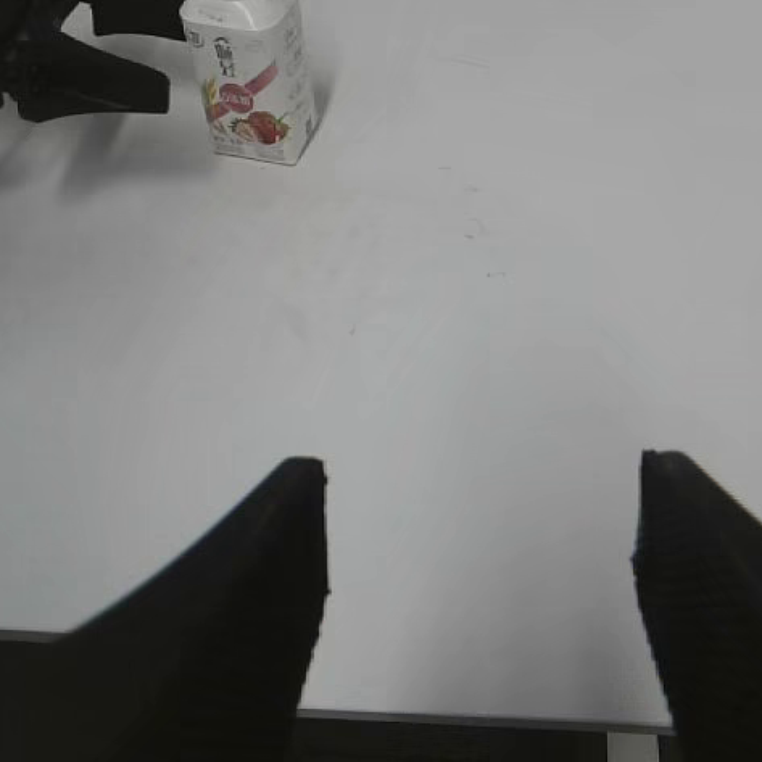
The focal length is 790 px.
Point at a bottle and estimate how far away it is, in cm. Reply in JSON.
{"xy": [260, 78], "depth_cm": 44.7}
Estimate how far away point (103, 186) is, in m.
0.489
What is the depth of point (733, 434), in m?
0.406
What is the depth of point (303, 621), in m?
0.106
